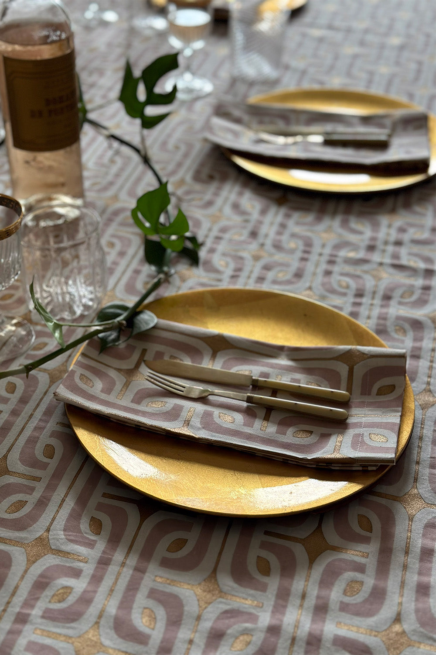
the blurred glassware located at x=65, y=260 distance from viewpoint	40.7 inches
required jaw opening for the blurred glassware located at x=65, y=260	3.3 inches
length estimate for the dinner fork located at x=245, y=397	7.0 inches
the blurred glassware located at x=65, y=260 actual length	4.6 inches
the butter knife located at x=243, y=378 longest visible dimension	7.3 inches
